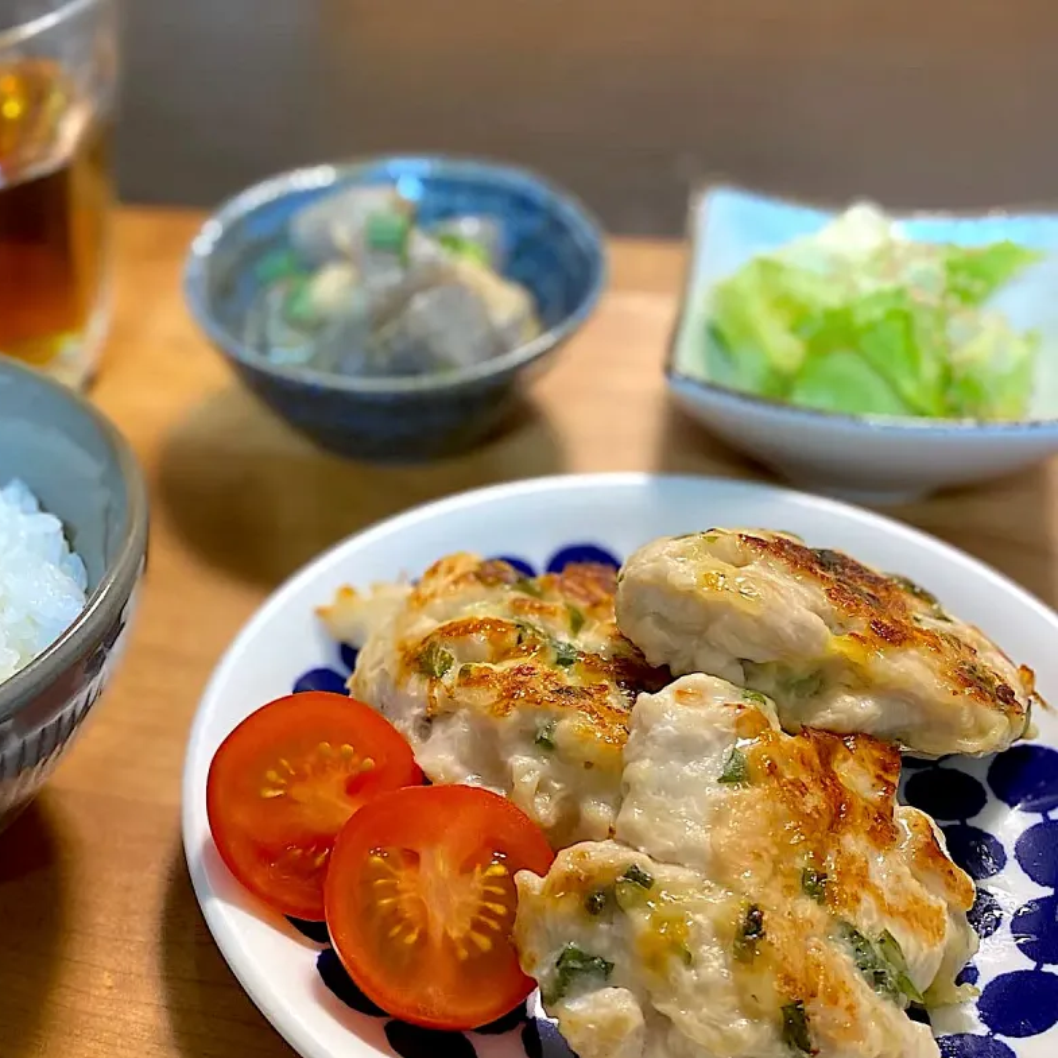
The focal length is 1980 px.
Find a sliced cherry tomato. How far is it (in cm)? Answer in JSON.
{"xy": [434, 902], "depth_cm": 33.1}
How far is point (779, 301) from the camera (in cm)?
46.7
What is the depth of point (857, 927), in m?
0.317
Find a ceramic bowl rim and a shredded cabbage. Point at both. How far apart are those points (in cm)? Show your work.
Ceramic bowl rim: pixel (356, 170), depth ≈ 51.5 cm
Shredded cabbage: pixel (875, 324), depth ≈ 45.1 cm
Difference in the image plane ≈ 13.0 cm
Depth difference = 51.5 − 45.1 = 6.4 cm
Distance = √(difference in the image plane² + depth difference²) = √(13.0² + 6.4²) = 14.5 cm
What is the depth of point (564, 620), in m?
0.366
